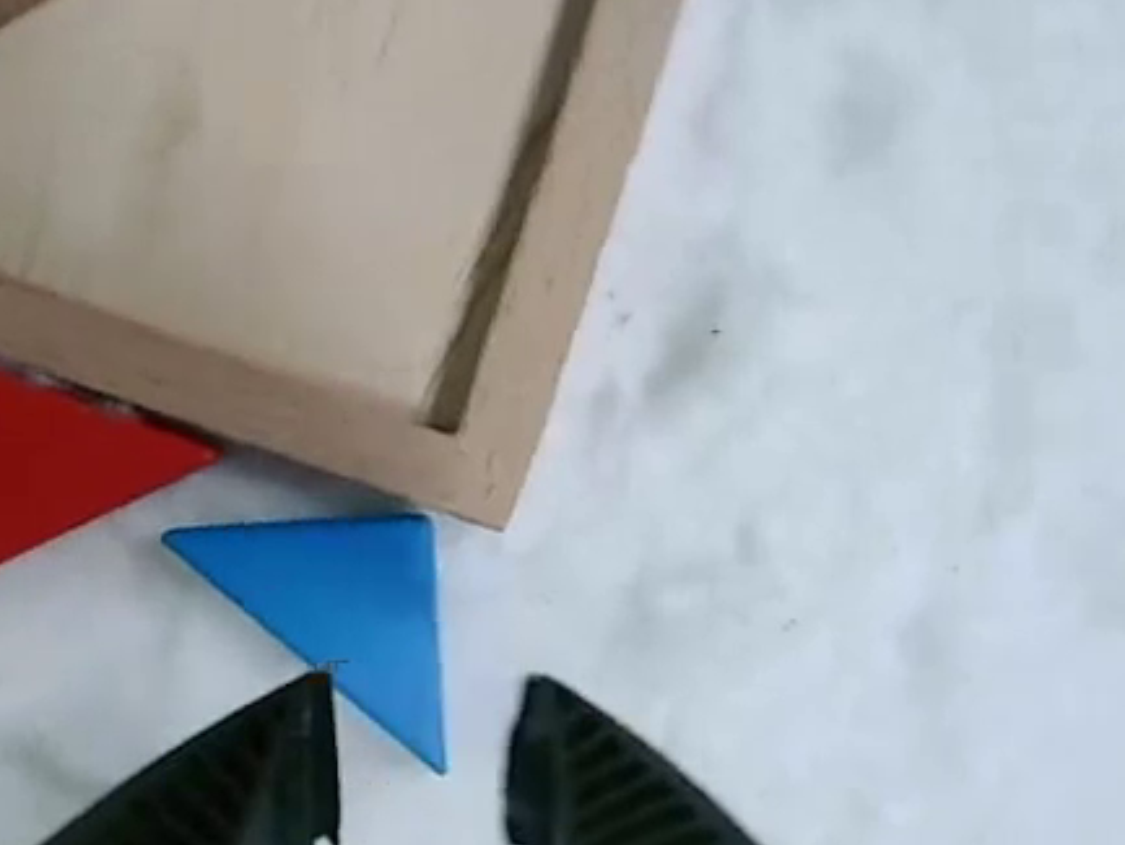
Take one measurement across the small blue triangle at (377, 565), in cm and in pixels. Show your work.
Actual size ≈ 2.5 cm
Edges: (299, 659), (421, 514)
Apparent size = √((421 - 299)² + (659 - 514)²) = 189 px
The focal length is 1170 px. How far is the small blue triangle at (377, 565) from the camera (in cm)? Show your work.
Distance from the camera = focal length × actual size / apparent size = 1170 × 2.5 / 189 = 15.5 cm
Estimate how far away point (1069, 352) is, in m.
0.153
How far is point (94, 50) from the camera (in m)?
0.143
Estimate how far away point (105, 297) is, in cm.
14.8
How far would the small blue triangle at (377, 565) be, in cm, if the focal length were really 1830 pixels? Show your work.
Distance from the camera = focal length × actual size / apparent size = 1830 × 2.5 / 189 = 24.2 cm
